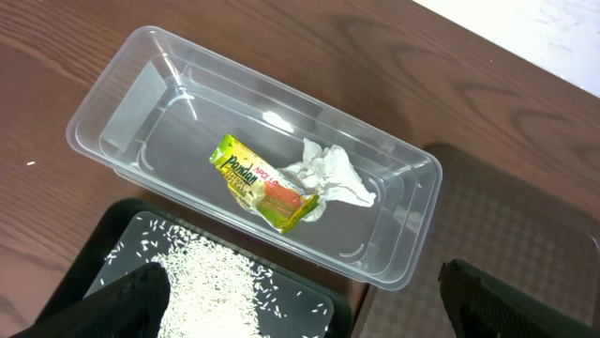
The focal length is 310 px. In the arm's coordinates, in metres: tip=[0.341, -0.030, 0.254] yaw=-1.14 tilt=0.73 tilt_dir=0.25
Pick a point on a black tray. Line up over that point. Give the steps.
Black tray: at (90, 268)
Going straight down, the gripper lands at: (262, 257)
Error right in the picture ≈ -0.175 m
Error up in the picture ≈ -0.014 m
Picture right, in the arm's axes = (cos(yaw), sin(yaw)) = (cos(-1.14), sin(-1.14)) = (0.418, -0.909)
Picture up, in the arm's axes = (-sin(yaw), cos(yaw)) = (0.909, 0.418)
Move = error right × picture right + error up × picture up = -0.175 × (0.418, -0.909) + (-0.014) × (0.909, 0.418) = (-0.086, 0.153) m
New position = tip + move = (0.341, -0.030) + (-0.086, 0.153) = (0.255, 0.123) m
Distance to move = √((-0.086)² + 0.153²) = 0.176 m
Already lined up (within 0.02 m)? 0.176 ≥ 0.02, so no
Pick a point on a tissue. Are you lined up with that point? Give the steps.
Tissue: at (323, 173)
Going straight down, the gripper lands at: (262, 257)
Error right in the picture ≈ 0.061 m
Error up in the picture ≈ 0.091 m
Picture right, in the arm's axes = (cos(yaw), sin(yaw)) = (cos(-1.14), sin(-1.14)) = (0.418, -0.909)
Picture up, in the arm's axes = (-sin(yaw), cos(yaw)) = (0.909, 0.418)
Move = error right × picture right + error up × picture up = 0.061 × (0.418, -0.909) + 0.091 × (0.909, 0.418) = (0.108, -0.017) m
New position = tip + move = (0.341, -0.030) + (0.108, -0.017) = (0.449, -0.047) m
Distance to move = √(0.108² + (-0.017)²) = 0.109 m
Lined up (within 0.02 m)? 0.109 ≥ 0.02, so no
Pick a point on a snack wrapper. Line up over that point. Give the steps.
Snack wrapper: at (267, 195)
Going straight down, the gripper lands at: (262, 257)
Error right in the picture ≈ 0.001 m
Error up in the picture ≈ 0.065 m
Picture right, in the arm's axes = (cos(yaw), sin(yaw)) = (cos(-1.14), sin(-1.14)) = (0.418, -0.909)
Picture up, in the arm's axes = (-sin(yaw), cos(yaw)) = (0.909, 0.418)
Move = error right × picture right + error up × picture up = 0.001 × (0.418, -0.909) + 0.065 × (0.909, 0.418) = (0.060, 0.026) m
New position = tip + move = (0.341, -0.030) + (0.060, 0.026) = (0.401, -0.004) m
Distance to move = √(0.060² + 0.026²) = 0.065 m
Already lined up (within 0.02 m)? 0.065 ≥ 0.02, so no
